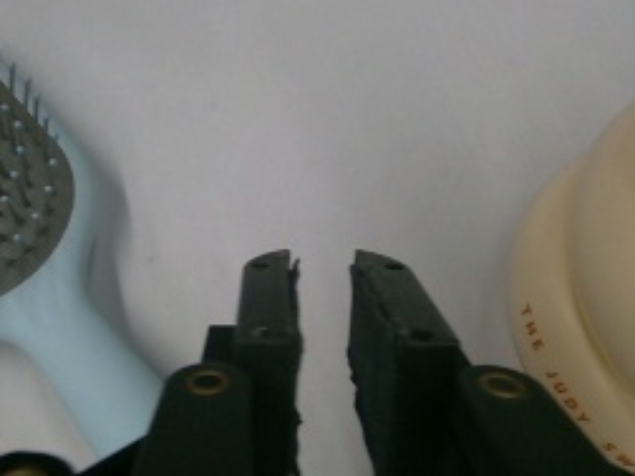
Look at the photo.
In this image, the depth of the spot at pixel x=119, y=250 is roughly 16cm.
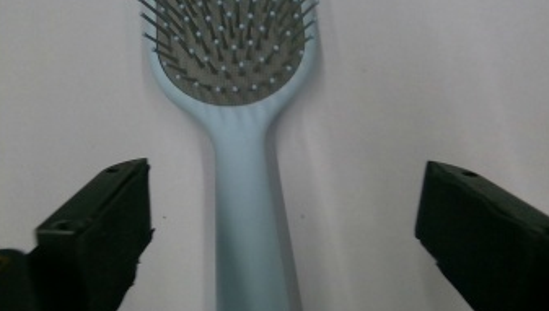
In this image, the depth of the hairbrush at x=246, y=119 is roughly 14cm.
